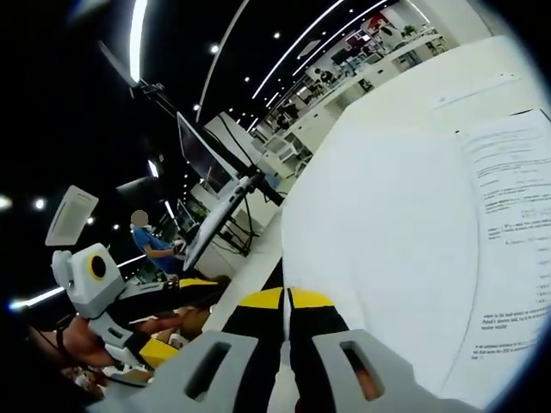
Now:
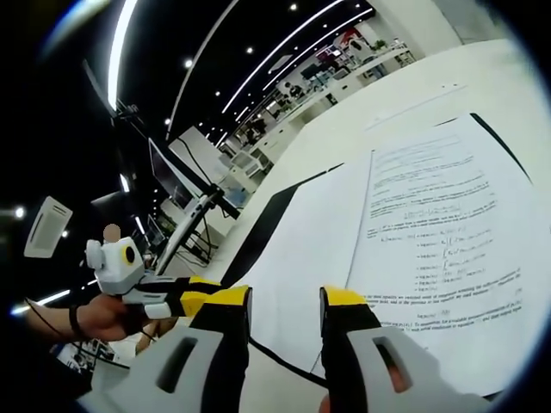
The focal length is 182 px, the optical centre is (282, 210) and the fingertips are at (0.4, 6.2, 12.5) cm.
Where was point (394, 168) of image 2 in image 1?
[493, 155]
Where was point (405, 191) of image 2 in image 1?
[514, 184]
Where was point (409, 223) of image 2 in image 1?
[527, 223]
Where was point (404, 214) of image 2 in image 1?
[521, 212]
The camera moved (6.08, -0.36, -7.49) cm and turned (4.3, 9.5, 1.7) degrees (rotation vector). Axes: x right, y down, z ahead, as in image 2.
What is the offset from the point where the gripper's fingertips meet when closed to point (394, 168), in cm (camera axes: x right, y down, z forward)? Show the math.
In image 1: (493, 155)
Lens distortion: too large to triangulate
Depth ≈ 19.3 cm
Right of the camera ≈ 14.1 cm
Down from the camera ≈ -5.4 cm
Offset = (right, down, depth) - fingertips = (14.1, -5.4, 19.3) - (0.4, 6.2, 12.5) = (13.7, -11.6, 6.8) cm
Is that point where the fingertips would close? no
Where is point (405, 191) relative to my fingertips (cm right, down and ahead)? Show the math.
In image 1: (514, 184)
Lens distortion: too large to triangulate
Depth ≈ 15.8 cm
Right of the camera ≈ 12.9 cm
Down from the camera ≈ -2.0 cm
Offset = (right, down, depth) - fingertips = (12.9, -2.0, 15.8) - (0.4, 6.2, 12.5) = (12.5, -8.2, 3.3) cm
Is that point where the fingertips would close? no
